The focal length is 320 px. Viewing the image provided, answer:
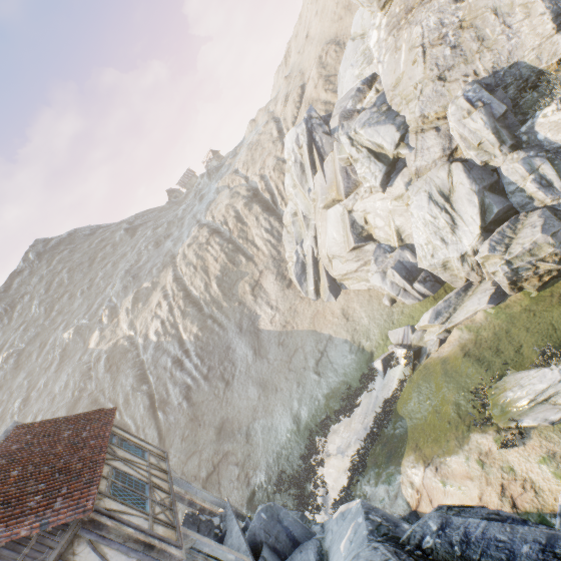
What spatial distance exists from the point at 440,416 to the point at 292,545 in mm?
8276

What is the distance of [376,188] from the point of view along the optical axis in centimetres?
2313

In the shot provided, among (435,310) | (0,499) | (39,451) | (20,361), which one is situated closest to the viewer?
(0,499)

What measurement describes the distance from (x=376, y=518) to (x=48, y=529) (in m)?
8.75

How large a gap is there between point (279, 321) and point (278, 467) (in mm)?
12783

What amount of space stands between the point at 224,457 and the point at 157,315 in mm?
25440

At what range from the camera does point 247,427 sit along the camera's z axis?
91.2ft

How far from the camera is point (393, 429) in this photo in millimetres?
17669

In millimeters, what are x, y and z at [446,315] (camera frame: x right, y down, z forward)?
(9224, 1877, 18526)

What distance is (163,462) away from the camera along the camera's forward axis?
13.6 meters

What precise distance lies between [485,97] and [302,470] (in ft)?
77.6

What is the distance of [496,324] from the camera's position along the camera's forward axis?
15.7 m

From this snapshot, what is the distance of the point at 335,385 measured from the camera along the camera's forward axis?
77.3 feet

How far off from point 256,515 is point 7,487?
902 centimetres

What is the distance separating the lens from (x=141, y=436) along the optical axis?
111ft

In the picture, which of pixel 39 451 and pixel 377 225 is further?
pixel 377 225

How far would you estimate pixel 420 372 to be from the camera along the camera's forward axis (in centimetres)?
1774

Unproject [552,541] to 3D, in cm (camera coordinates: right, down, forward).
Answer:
(490, 470, 629)

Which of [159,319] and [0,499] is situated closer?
[0,499]

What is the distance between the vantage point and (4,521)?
300 inches

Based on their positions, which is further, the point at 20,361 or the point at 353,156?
the point at 20,361

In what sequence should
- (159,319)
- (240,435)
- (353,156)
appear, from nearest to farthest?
(353,156) < (240,435) < (159,319)

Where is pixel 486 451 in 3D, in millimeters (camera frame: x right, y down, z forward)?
(7523, 6232, 12486)
